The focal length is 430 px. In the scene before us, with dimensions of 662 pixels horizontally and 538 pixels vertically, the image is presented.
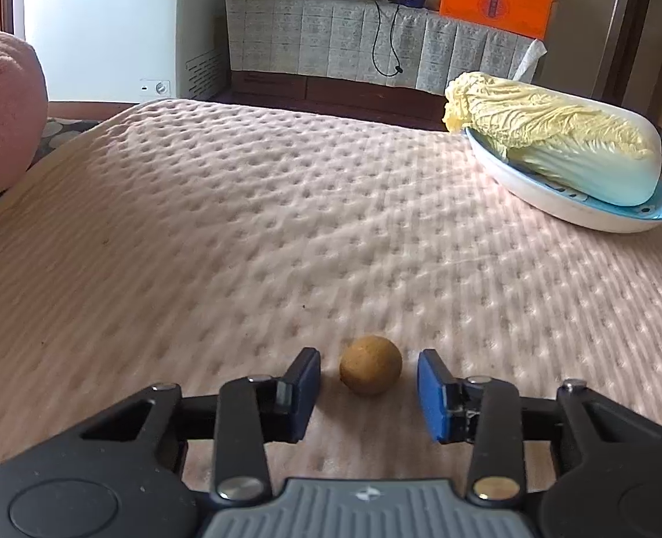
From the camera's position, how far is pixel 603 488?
2.02 inches

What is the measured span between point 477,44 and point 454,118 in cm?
129.2

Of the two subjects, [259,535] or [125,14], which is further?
[125,14]

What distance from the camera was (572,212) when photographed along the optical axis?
268 mm

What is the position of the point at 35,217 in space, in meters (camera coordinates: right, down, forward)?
(-0.196, -0.032, 0.236)

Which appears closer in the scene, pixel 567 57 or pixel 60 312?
pixel 60 312

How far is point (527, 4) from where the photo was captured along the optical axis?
1224 mm

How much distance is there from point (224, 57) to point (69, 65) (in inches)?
28.42

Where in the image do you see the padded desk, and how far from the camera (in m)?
(231,242), 0.235 m

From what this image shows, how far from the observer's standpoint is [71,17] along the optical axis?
50.46 inches

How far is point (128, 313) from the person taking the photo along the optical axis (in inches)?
7.32

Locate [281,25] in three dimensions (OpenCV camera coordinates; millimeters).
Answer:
(-209, -928, 1467)

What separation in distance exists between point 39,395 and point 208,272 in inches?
4.13

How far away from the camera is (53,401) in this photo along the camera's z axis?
0.142 meters

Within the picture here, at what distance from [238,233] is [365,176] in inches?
4.53

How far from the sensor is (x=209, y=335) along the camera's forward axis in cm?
18.3

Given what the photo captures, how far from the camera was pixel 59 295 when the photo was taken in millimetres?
188

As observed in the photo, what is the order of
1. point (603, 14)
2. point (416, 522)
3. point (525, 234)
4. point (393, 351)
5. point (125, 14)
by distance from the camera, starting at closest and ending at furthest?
point (416, 522) → point (393, 351) → point (525, 234) → point (125, 14) → point (603, 14)
